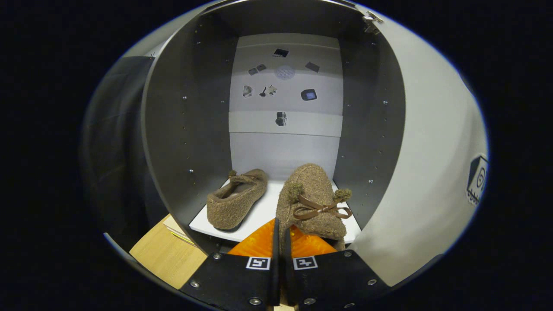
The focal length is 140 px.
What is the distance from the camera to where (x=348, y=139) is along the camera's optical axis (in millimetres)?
333

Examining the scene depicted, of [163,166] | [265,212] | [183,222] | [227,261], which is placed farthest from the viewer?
[265,212]

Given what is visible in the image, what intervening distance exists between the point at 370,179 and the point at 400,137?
112 mm

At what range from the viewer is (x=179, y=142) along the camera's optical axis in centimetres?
20.2

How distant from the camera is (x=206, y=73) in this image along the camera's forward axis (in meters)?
0.230

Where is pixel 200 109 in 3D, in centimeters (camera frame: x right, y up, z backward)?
(-17.2, 12.7, -25.1)

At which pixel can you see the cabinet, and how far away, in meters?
[185, 129], 0.216 meters

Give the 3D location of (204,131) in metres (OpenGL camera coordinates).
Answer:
(-0.171, 0.077, -0.278)

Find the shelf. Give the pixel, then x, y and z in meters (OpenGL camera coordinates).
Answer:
(259, 214), at (-0.044, -0.126, -0.273)

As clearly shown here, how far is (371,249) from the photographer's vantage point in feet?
0.458

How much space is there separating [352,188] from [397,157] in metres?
0.166

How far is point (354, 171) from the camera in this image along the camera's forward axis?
29.3cm

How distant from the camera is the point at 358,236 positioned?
0.192 meters

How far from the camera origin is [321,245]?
8.4cm

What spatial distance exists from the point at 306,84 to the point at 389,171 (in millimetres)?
341

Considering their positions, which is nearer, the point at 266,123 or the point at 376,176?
the point at 376,176

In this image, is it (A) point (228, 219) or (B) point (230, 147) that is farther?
(B) point (230, 147)

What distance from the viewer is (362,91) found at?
0.777ft

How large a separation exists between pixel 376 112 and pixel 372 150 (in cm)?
8.3
